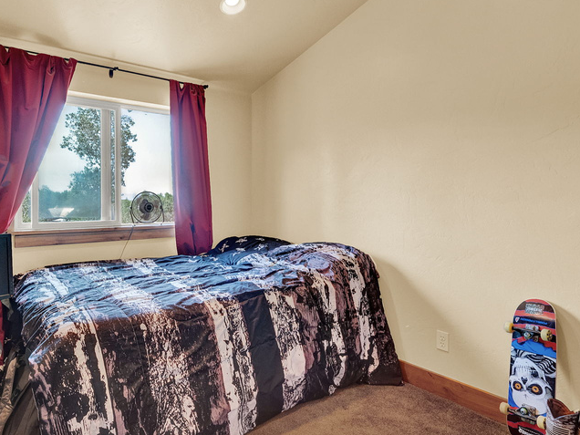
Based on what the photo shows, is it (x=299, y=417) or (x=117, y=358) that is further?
(x=299, y=417)

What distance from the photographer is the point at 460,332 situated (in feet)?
7.86

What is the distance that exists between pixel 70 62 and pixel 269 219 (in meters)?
2.17

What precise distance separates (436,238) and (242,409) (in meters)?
1.52

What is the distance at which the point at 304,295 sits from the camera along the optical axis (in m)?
2.19

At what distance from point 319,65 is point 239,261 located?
173 centimetres

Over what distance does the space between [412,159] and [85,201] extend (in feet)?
7.92

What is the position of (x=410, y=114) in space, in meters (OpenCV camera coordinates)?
(0.74, -0.67, 2.54)

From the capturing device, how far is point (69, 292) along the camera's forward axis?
5.85 feet

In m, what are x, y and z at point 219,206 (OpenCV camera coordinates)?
(-0.71, -0.11, 3.46)

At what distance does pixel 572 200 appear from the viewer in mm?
2033

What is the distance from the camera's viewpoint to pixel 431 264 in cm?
249

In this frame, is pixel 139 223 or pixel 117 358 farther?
pixel 139 223

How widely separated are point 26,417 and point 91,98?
7.32ft

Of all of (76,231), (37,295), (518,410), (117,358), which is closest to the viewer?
(117,358)

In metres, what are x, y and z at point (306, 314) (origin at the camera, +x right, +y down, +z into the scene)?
(0.07, 0.55, 2.18)

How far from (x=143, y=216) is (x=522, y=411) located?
8.53 ft

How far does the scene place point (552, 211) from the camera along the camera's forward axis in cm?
209

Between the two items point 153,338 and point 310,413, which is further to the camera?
point 310,413

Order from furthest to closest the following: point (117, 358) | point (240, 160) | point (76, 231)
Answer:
1. point (240, 160)
2. point (76, 231)
3. point (117, 358)

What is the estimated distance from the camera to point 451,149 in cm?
239

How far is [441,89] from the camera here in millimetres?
2415

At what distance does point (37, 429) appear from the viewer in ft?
4.86
